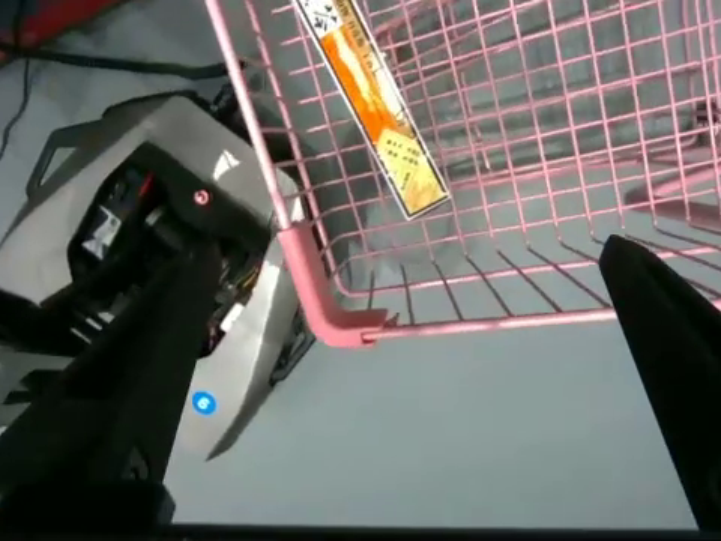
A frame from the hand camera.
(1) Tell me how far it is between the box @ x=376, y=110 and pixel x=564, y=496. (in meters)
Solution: Around 1.142 m.
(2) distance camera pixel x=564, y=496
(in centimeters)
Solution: Roughly 117.6 cm.
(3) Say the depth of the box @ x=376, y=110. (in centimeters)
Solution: Close to 37.1 cm.
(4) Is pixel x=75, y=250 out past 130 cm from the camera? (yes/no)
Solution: no
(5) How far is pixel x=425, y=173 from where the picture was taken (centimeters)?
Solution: 39.0 cm.
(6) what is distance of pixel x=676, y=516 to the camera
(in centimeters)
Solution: The camera is 112.9 cm from pixel x=676, y=516.
